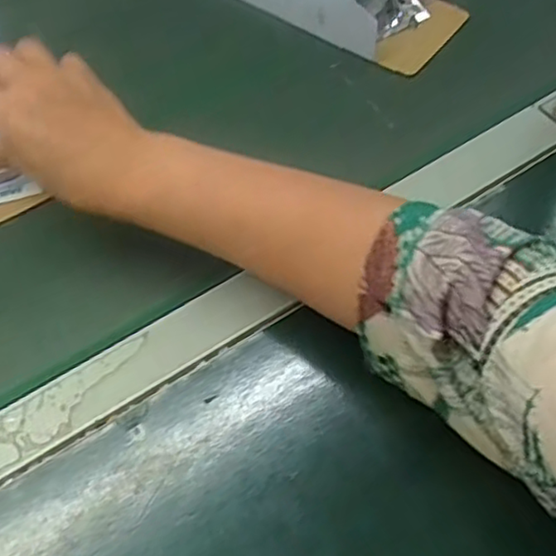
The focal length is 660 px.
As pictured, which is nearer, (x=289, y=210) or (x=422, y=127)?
(x=289, y=210)

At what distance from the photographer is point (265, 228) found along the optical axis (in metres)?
0.362

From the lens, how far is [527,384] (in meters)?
0.281

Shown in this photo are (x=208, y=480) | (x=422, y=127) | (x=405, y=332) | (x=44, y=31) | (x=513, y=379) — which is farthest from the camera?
(x=44, y=31)

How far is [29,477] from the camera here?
0.372 meters

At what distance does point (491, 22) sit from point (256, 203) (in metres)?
0.285

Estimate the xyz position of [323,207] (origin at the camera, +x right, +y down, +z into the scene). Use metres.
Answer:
(0.024, -0.038, 0.353)

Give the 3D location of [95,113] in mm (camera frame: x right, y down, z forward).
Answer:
(-107, -97, 387)

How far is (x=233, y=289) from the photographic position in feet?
1.351

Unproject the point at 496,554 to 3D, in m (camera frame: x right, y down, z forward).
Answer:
(0.112, 0.142, 0.345)

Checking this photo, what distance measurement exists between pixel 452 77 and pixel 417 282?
0.790 ft

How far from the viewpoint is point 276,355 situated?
40.4cm

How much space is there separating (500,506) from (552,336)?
124 mm

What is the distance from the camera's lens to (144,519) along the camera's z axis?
36.0cm

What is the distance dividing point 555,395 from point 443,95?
0.288 metres

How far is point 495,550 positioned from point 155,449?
0.621ft

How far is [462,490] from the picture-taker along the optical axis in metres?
0.359

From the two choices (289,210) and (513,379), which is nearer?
(513,379)

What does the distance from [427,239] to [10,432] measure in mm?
259

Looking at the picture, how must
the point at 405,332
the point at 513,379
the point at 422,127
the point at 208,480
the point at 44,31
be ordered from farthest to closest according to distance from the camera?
the point at 44,31 → the point at 422,127 → the point at 208,480 → the point at 405,332 → the point at 513,379

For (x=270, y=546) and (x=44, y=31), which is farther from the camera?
(x=44, y=31)

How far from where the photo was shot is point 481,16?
52.0cm

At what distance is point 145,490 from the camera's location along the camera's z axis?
1.206 feet
